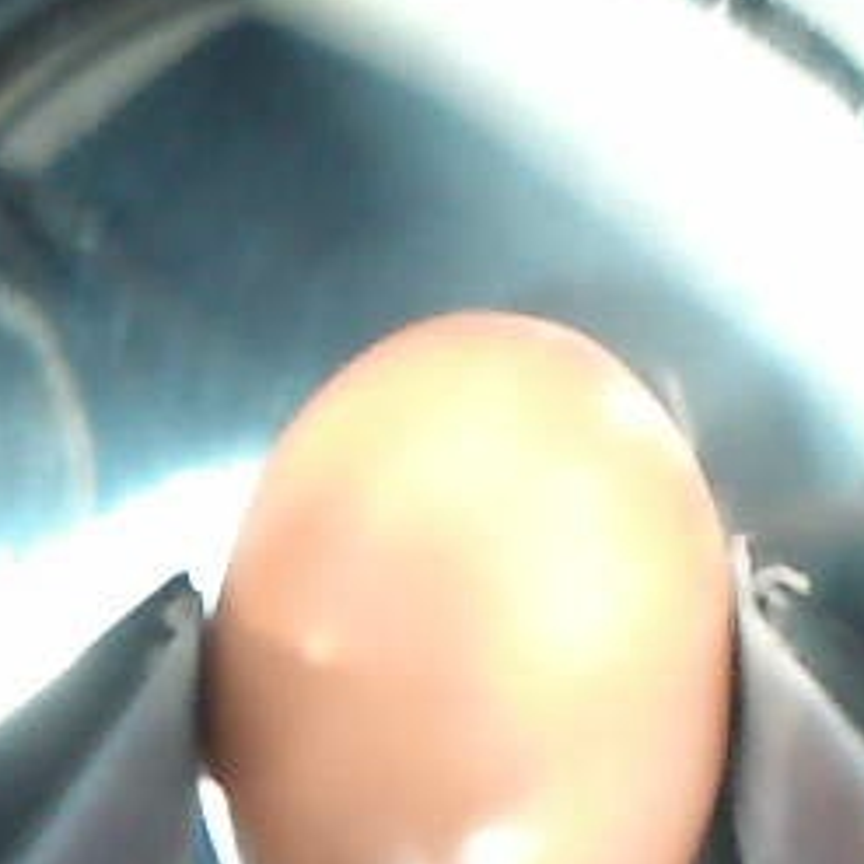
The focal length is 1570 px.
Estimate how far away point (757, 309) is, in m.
0.168
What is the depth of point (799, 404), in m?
0.167
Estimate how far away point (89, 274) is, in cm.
17.3
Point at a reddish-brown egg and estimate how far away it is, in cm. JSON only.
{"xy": [463, 680], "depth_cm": 10.6}
